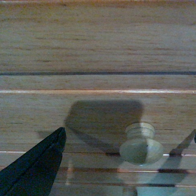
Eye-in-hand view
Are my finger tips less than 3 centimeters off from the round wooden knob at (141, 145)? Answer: Yes
